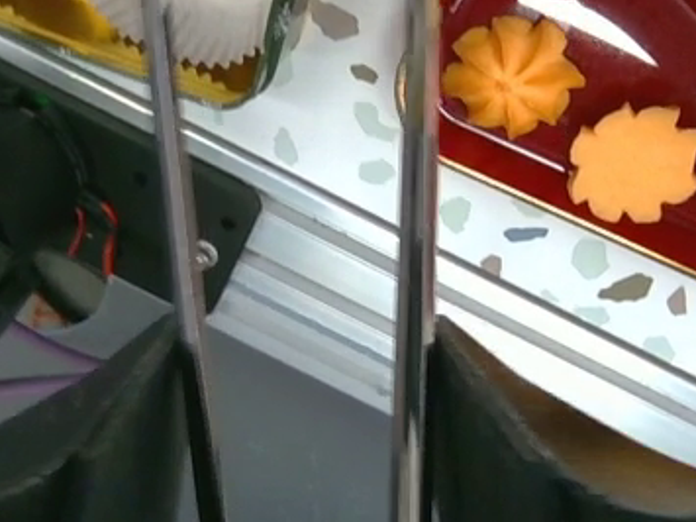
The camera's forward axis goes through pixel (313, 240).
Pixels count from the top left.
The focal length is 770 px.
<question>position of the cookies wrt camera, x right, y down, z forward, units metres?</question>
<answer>(0.110, -0.035, 0.249)</answer>
